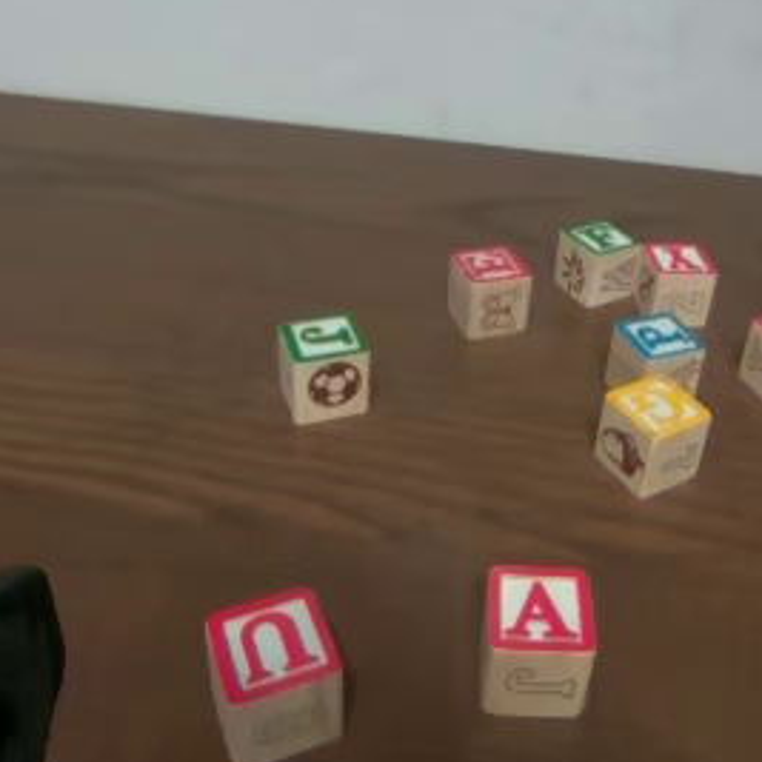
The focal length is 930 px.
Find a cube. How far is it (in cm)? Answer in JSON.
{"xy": [654, 420], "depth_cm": 34.3}
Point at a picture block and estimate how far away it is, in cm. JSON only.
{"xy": [489, 275], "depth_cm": 41.8}
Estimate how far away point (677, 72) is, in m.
0.59
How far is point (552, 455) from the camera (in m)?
0.37
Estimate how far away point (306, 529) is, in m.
0.32
